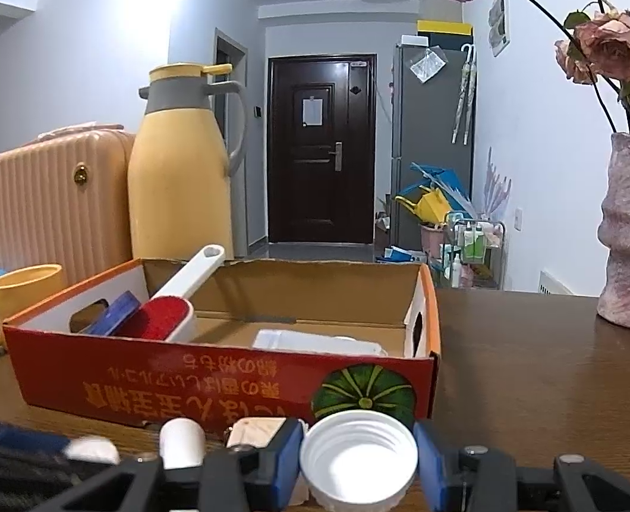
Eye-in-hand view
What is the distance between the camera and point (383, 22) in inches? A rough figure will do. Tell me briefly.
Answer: It's 167 inches away.
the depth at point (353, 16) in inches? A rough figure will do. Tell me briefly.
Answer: Somewhere near 168 inches.
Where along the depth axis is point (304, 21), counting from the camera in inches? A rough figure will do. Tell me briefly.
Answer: Estimated at 172 inches.
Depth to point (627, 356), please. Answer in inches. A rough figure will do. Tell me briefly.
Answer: About 14 inches from the camera.
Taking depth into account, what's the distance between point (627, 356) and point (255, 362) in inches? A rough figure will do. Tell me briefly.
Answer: That's roughly 15 inches.
